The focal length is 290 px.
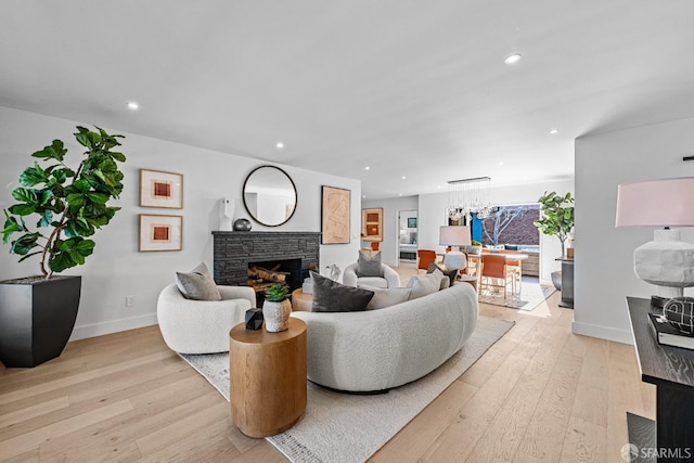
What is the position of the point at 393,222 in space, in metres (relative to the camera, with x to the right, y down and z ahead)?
(1.58, -0.30, 9.91)

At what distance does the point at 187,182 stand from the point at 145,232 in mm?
833

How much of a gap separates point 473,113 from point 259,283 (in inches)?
151

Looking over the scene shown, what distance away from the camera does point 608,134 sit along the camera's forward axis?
3.32 meters

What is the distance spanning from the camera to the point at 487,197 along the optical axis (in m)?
7.64

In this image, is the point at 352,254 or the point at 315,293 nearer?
the point at 315,293

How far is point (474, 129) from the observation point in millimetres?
3299

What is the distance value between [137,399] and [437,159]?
182 inches

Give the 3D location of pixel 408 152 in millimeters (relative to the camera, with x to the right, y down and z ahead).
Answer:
(912, -1178, 4293)

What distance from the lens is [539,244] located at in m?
7.20

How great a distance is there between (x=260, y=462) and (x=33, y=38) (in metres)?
2.82

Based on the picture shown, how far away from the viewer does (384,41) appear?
1.79 m

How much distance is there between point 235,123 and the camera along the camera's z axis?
3150 millimetres

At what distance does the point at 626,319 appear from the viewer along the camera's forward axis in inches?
126

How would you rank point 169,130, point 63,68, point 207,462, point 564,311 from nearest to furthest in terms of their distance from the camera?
1. point 207,462
2. point 63,68
3. point 169,130
4. point 564,311

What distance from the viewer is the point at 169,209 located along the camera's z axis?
380 cm

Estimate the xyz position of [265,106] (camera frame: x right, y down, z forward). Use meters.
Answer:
(-0.78, -1.19, 2.75)

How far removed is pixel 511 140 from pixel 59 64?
4.46 meters

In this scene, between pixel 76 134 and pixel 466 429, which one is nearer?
pixel 466 429

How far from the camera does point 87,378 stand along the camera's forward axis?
2332mm

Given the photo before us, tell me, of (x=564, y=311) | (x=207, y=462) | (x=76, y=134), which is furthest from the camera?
(x=564, y=311)

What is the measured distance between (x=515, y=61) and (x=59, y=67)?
128 inches

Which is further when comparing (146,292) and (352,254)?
(352,254)
